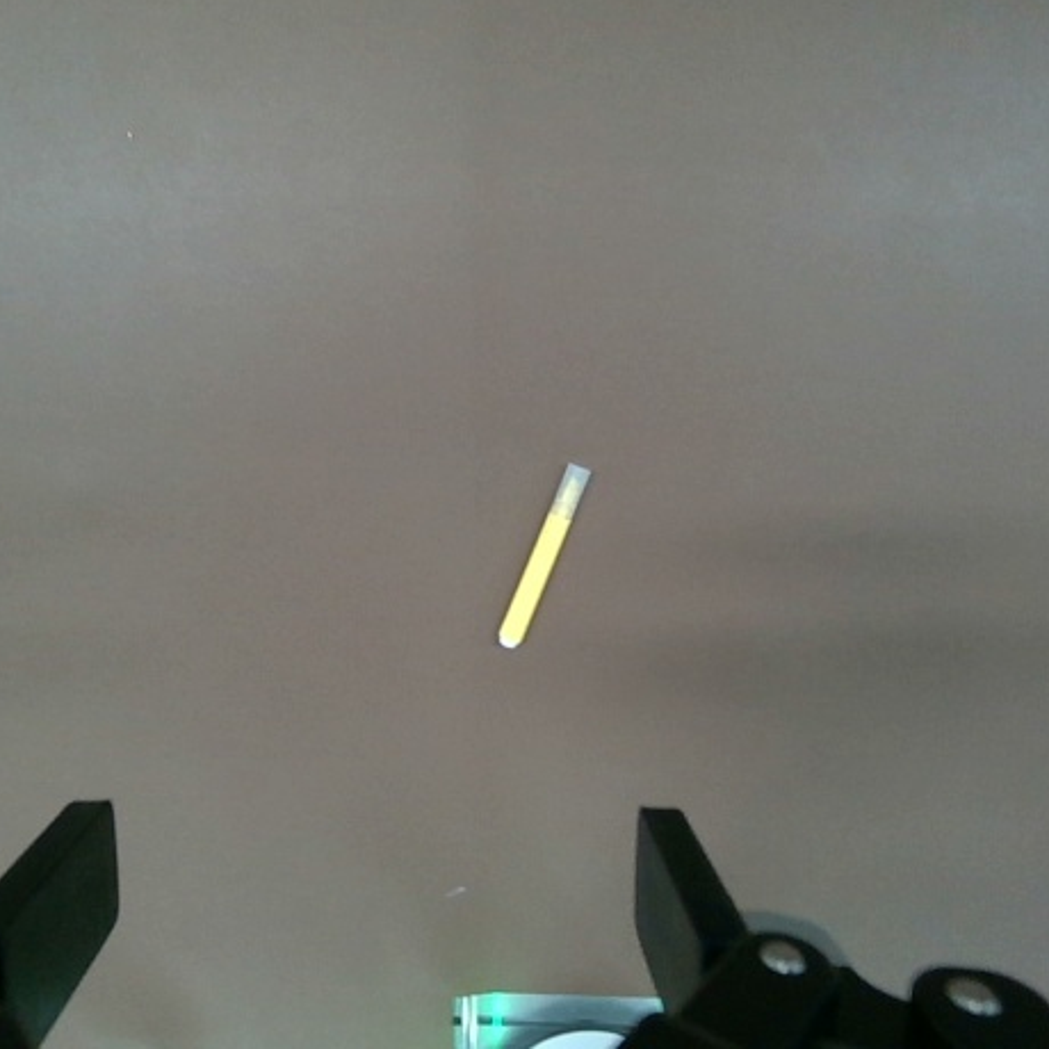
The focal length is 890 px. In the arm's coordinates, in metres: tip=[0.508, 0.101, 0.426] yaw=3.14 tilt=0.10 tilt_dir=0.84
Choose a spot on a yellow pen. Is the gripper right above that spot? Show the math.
Yellow pen: pixel (578, 477)
Spot straight below the gripper: (464, 472)
Error right in the image ≈ 0.074 m
Error up in the image ≈ -0.004 m
Image right, in the arm's axes = (cos(yaw), sin(yaw)) = (cos(3.14), sin(3.14)) = (-1.000, 0.002)
Image up, in the arm's axes = (-sin(yaw), cos(yaw)) = (-0.002, -1.000)
Move = error right × image right + error up × image up = 0.074 × (-1.000, 0.002) + (-0.004) × (-0.002, -1.000) = (-0.074, 0.004) m
Target = tip + move = (0.508, 0.101) + (-0.074, 0.004) = (0.434, 0.105) m
Length of the move = √((-0.074)² + 0.004²) = 0.074 m
Lined up (within 0.02 m)? 0.074 ≥ 0.02, so no
